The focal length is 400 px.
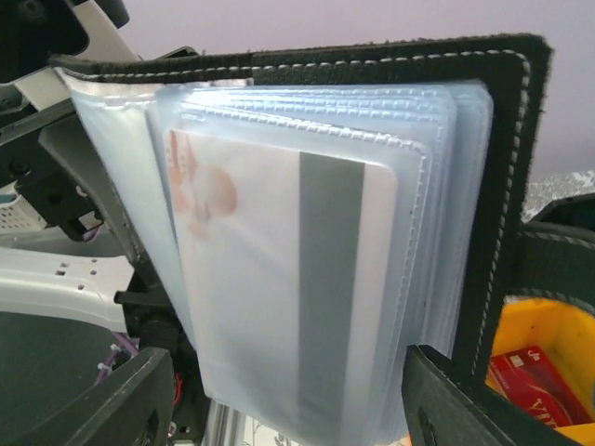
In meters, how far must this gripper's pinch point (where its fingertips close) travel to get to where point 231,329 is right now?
0.022

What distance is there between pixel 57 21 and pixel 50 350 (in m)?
0.519

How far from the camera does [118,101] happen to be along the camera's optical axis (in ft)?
0.326

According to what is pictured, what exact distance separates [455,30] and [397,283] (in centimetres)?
53.4

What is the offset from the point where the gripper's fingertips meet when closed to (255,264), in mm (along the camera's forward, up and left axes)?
(-3, 25, 9)

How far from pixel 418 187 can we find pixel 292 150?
25 millimetres

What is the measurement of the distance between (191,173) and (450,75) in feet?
0.186

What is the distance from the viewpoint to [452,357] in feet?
0.342

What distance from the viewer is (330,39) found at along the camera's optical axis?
52.6 cm

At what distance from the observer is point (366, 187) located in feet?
0.249

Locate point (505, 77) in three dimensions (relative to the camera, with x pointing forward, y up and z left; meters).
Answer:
(0.073, 0.026, -0.038)

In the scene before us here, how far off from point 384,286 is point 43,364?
0.580m

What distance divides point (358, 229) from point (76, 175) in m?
0.113

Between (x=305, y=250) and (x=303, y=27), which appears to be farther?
(x=303, y=27)

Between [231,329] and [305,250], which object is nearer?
[305,250]

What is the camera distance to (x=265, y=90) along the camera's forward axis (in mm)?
84

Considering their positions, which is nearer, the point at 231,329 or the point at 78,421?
the point at 78,421

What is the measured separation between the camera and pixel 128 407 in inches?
2.64

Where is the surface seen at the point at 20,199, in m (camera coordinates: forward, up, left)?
(0.701, 0.043, 0.501)

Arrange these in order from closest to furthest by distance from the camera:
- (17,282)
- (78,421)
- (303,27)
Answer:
(78,421)
(17,282)
(303,27)

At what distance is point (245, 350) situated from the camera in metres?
0.109

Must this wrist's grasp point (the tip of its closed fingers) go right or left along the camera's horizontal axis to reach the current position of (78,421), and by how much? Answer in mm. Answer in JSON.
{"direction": "left", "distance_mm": 32}

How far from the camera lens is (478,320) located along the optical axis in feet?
0.319

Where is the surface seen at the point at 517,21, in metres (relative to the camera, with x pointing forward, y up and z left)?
(0.506, 0.252, -0.275)

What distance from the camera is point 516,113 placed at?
7.5 centimetres

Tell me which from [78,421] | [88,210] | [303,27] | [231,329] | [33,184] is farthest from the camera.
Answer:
[303,27]

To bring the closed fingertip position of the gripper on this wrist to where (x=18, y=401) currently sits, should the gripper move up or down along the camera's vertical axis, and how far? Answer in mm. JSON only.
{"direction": "down", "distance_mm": 186}
